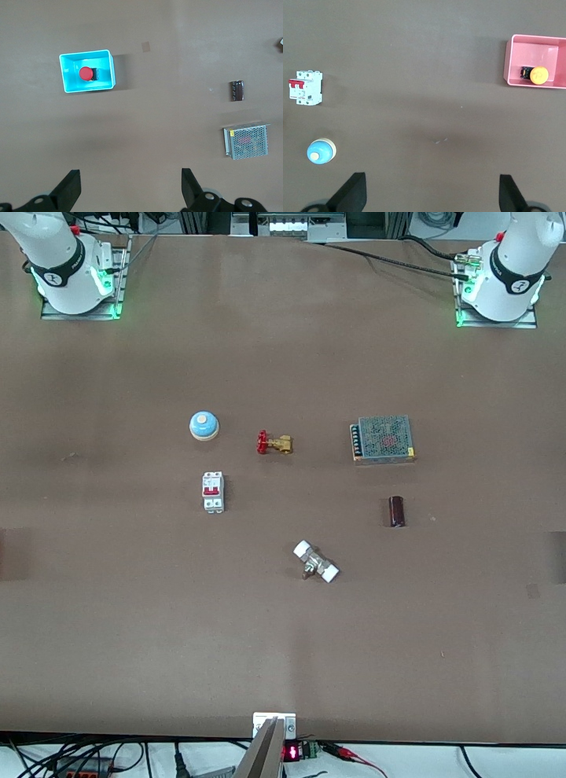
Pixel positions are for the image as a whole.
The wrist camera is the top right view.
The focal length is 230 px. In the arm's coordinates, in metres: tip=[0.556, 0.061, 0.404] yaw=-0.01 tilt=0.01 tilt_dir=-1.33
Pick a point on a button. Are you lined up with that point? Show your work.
Button: pixel (540, 76)
Spot straight below the gripper: (443, 101)
Gap right in the picture ≈ 0.207 m
Gap up in the picture ≈ 0.063 m
Picture right, in the arm's axes = (cos(yaw), sin(yaw)) = (cos(-0.01), sin(-0.01)) = (1.000, -0.010)
Picture up, in the arm's axes = (-sin(yaw), cos(yaw)) = (0.010, 1.000)
Move = gap right × picture right + gap up × picture up = 0.207 × (1.000, -0.010) + 0.063 × (0.010, 1.000) = (0.208, 0.061) m
Goal = tip + move = (0.556, 0.061) + (0.208, 0.061) = (0.764, 0.122) m
Length of the move = √(0.208² + 0.061²) = 0.217 m
Lined up (within 0.02 m)? 0.217 ≥ 0.02, so no
